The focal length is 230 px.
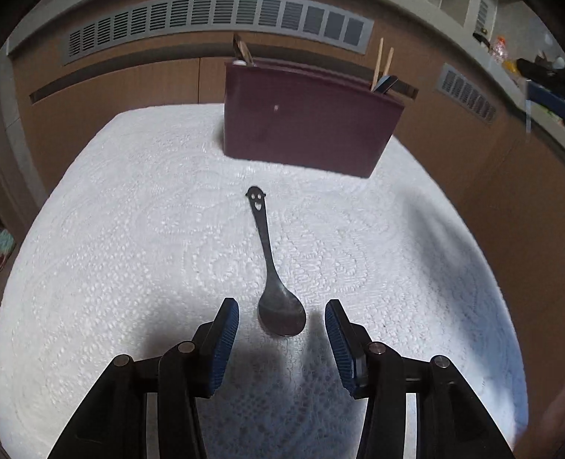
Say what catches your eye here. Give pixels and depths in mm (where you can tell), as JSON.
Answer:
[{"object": "maroon utensil holder", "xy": [309, 122], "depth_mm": 205}, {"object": "white lace tablecloth", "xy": [131, 252]}, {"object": "dark metal spoon", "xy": [281, 314], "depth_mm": 130}]

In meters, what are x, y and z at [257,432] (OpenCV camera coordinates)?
(-0.013, 0.104, 0.082)

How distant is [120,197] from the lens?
0.17 metres

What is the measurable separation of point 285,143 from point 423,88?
0.40 metres

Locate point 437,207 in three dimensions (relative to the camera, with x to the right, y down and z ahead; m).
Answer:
(0.210, -0.033, 0.258)

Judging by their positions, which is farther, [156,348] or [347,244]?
[347,244]

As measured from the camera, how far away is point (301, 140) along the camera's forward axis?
0.22 m

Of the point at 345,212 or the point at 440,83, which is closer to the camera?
the point at 345,212

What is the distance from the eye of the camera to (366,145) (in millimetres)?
225

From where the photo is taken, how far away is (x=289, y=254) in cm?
16.4

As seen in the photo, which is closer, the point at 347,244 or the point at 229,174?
the point at 347,244

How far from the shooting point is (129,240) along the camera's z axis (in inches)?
5.70

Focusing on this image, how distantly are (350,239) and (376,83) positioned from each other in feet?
0.67

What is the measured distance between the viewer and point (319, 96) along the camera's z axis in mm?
184

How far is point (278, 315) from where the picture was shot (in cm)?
12.9

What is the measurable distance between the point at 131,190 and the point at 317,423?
0.767ft

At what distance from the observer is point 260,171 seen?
22.6 centimetres
